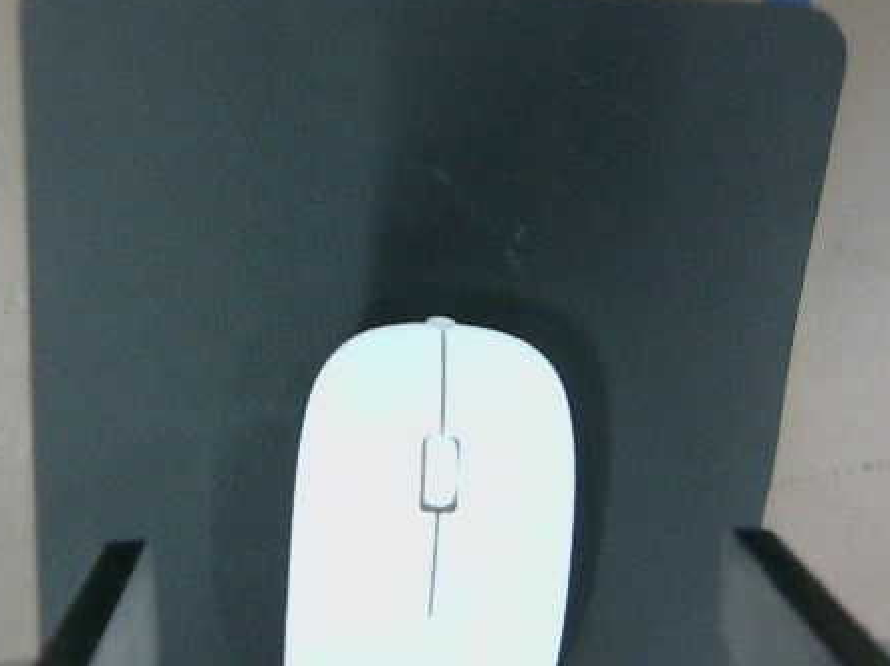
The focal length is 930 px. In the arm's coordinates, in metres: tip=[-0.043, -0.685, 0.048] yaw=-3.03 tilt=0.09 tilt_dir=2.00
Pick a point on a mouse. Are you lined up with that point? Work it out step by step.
Mouse: at (433, 510)
Going straight down, the gripper lands at: (420, 491)
Error right in the image ≈ 0.003 m
Error up in the image ≈ -0.004 m
Image right, in the arm's axes = (cos(yaw), sin(yaw)) = (cos(-3.03), sin(-3.03)) = (-0.994, -0.111)
Image up, in the arm's axes = (-sin(yaw), cos(yaw)) = (0.111, -0.994)
Move = error right × image right + error up × image up = 0.003 × (-0.994, -0.111) + (-0.004) × (0.111, -0.994) = (-0.003, 0.004) m
Target = tip + move = (-0.043, -0.685) + (-0.003, 0.004) = (-0.046, -0.681) m
Length of the move = √((-0.003)² + 0.004²) = 0.005 m
Lined up (within 0.02 m)? 0.005 < 0.02, so yes
